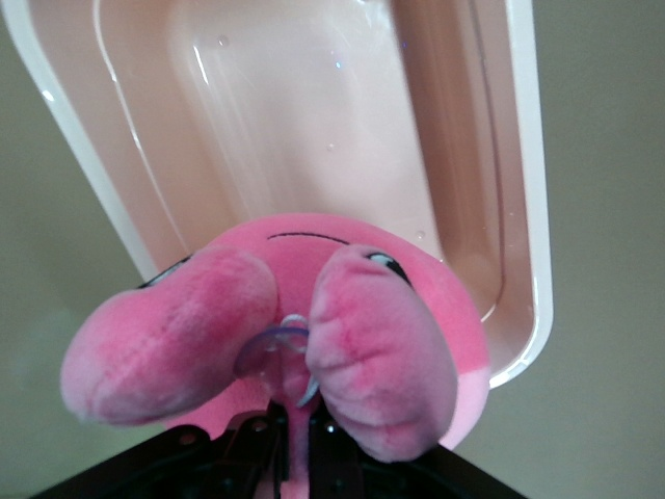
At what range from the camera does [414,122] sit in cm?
33.8

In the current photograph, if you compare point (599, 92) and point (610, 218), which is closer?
point (599, 92)

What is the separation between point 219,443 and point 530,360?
21.7 centimetres

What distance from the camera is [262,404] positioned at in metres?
0.132

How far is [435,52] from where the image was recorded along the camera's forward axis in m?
0.293

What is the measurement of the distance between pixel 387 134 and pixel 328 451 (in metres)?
0.285

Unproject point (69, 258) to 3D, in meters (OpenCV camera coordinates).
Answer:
(-0.268, 0.007, 0.402)

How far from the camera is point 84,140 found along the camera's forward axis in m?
0.225

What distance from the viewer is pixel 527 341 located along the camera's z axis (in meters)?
0.255

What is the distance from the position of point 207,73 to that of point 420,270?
262 mm

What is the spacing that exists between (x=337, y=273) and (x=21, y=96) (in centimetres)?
36.7

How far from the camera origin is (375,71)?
12.65 inches

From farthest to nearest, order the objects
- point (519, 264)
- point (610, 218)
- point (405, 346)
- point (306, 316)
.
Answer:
point (610, 218), point (519, 264), point (306, 316), point (405, 346)

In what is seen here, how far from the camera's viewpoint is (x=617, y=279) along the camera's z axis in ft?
1.320

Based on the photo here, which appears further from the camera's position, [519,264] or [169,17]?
[169,17]

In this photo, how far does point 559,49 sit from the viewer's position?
1.031 feet

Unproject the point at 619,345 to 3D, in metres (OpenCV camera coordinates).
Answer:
(0.314, 0.104, 0.439)

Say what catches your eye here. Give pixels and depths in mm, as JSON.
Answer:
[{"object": "tub", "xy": [526, 187], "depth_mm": 216}, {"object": "toy", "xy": [311, 323], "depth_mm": 109}]
